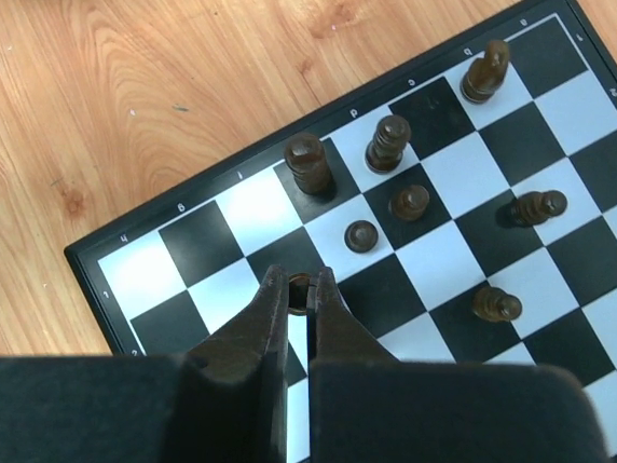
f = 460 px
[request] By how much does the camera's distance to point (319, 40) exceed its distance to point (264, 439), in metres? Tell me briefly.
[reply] 0.18 m behind.
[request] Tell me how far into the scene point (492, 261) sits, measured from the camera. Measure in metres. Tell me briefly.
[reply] It's about 0.21 m away.
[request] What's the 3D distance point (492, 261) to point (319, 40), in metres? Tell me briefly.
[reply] Around 0.14 m.
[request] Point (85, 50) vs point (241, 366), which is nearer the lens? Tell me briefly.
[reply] Closer: point (241, 366)
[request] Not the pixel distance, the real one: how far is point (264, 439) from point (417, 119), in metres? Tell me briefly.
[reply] Looks like 0.19 m.
